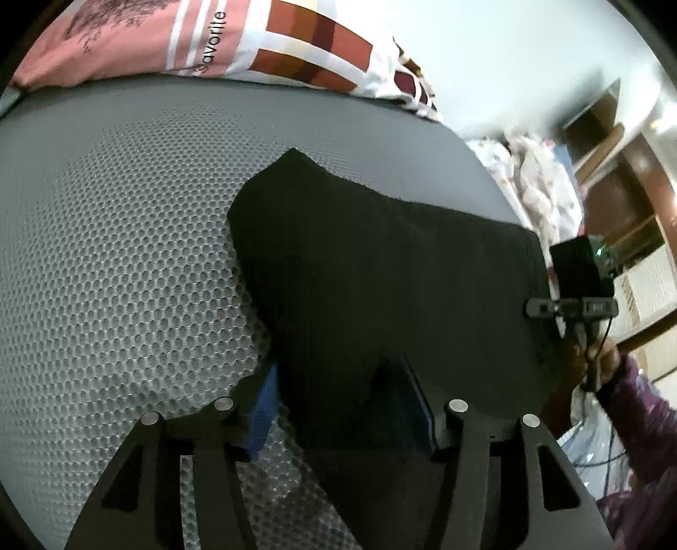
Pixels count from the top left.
**Question:** Which is further into the scene, the point at (249, 325) or the point at (261, 94)?
**Answer:** the point at (261, 94)

**Question:** depth of the point at (190, 319)
**Answer:** 10.8 cm

**Question:** depth of the point at (375, 114)
**Answer:** 31.4 cm

**Question:** Which lies at a shorter distance from the camera: the point at (320, 268) or the point at (201, 109)?
**Answer:** the point at (320, 268)

**Question:** distance from the point at (477, 229) to the point at (249, 325)?
**Answer:** 19.1 cm

**Question:** Can you tell how far the point at (477, 229) is from the camera?
**Answer:** 19.4 cm

**Question:** How far are the point at (261, 94) and the point at (375, 114) from each other?
**Answer:** 17.5 cm

